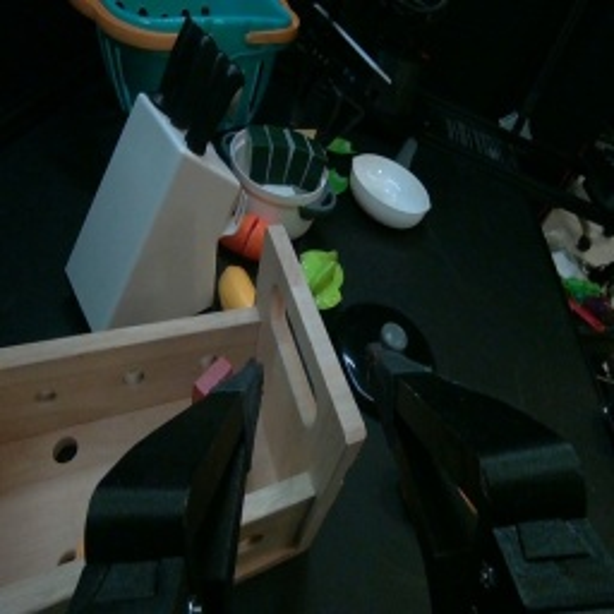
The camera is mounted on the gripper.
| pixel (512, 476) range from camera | 6 cm |
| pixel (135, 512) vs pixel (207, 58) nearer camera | pixel (135, 512) |
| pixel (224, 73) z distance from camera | 27 cm |
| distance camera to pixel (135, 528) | 6 cm |
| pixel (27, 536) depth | 25 cm |
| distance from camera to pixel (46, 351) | 24 cm |
